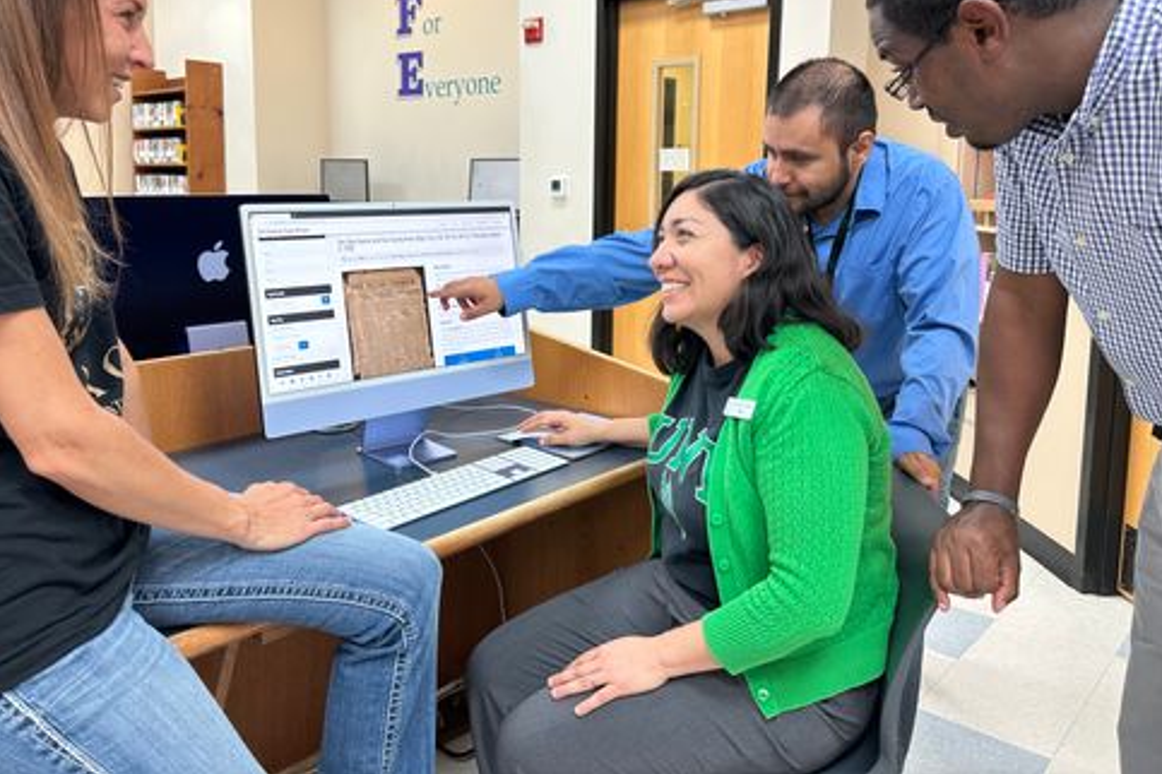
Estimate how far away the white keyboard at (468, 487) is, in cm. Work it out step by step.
Endpoints: (356, 521), (552, 454)
True size ≈ 33.0 cm
Size in pixels = sqrt((552 - 356)^2 + (521 - 454)^2) = 207 px
Focal length ≈ 910 px
Distance = focal length * true size / size in pixels = 910 * 33.0 / 207 = 145.1 cm
